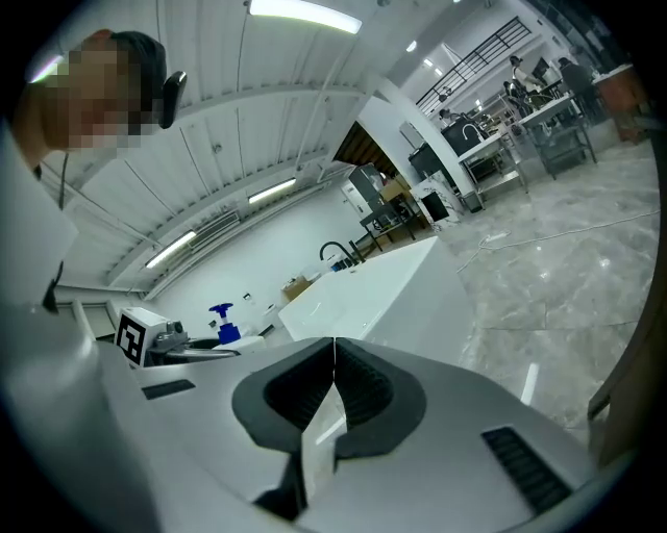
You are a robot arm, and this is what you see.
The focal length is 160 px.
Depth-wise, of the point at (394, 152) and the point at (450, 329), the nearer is the point at (450, 329).
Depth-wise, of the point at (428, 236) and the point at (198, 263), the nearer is the point at (428, 236).
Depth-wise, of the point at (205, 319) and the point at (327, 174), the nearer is the point at (205, 319).
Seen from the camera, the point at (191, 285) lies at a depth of 10.7 ft.
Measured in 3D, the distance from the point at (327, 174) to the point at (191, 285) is 16.7 ft.
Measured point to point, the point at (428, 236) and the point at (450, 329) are 7.2 ft apart.
